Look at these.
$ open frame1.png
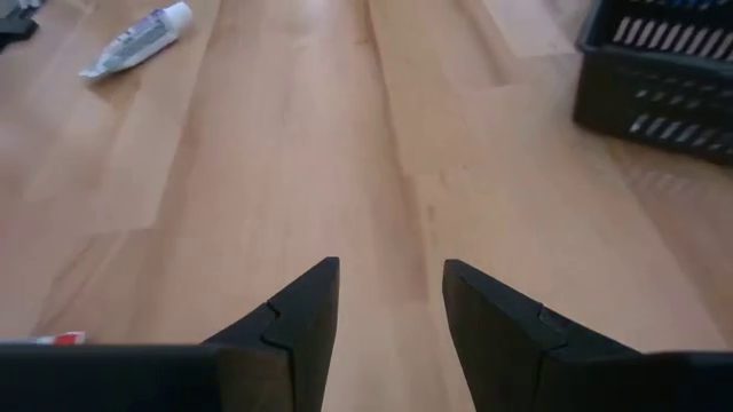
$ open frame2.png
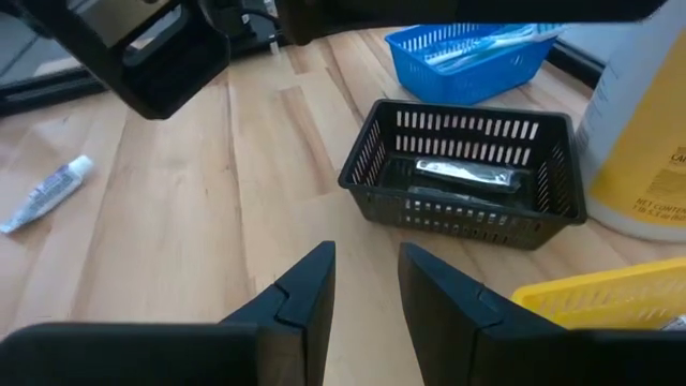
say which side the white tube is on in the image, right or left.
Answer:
left
